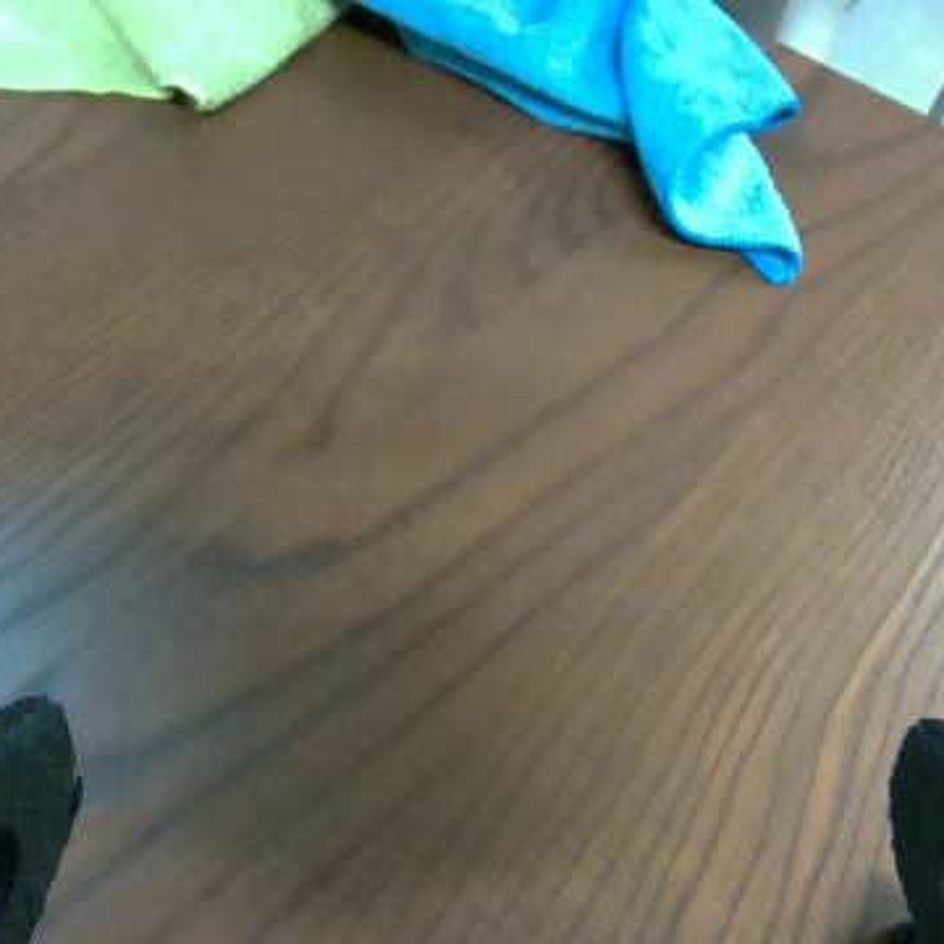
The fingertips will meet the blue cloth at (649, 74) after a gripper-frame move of 6.7 cm to the right, 7.4 cm up and 30.9 cm forward.
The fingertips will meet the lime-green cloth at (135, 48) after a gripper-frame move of 15.2 cm to the left, 8.5 cm up and 33.6 cm forward.
